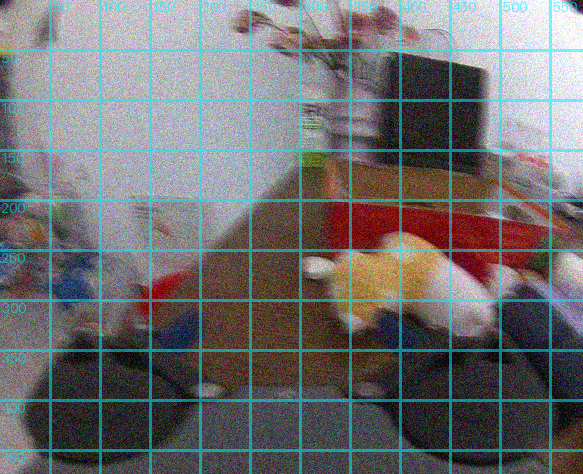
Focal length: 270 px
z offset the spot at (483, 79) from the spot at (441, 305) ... 0.27 m
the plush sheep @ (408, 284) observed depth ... 0.18 m
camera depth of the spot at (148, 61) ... 0.75 m
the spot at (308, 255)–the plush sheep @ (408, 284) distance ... 0.14 m
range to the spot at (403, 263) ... 0.19 m
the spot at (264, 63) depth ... 0.69 m
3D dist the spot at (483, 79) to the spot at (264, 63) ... 0.62 m
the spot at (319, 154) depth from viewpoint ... 0.69 m
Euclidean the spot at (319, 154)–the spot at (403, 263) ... 0.55 m
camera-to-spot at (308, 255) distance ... 0.31 m
